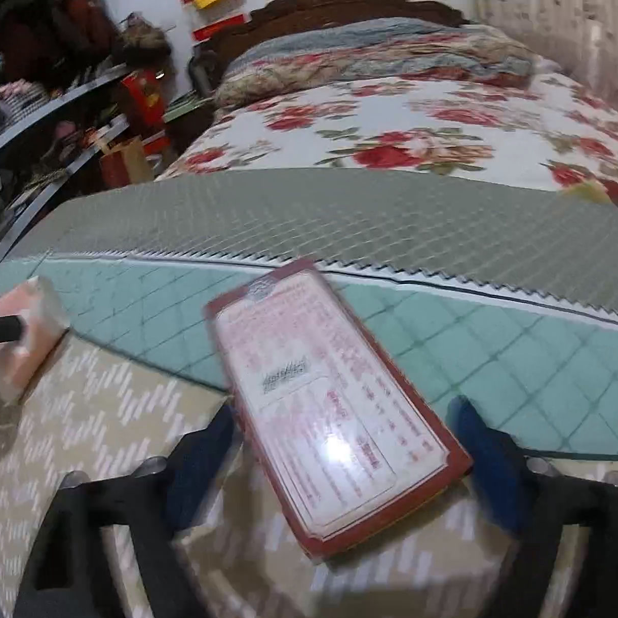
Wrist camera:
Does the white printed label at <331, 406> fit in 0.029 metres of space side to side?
nope

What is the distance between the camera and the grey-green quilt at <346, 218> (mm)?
219 millimetres

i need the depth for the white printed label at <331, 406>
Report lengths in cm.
10.5 centimetres

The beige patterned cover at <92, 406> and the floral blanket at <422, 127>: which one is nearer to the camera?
the beige patterned cover

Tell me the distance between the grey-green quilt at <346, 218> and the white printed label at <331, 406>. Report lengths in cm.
15.6 centimetres

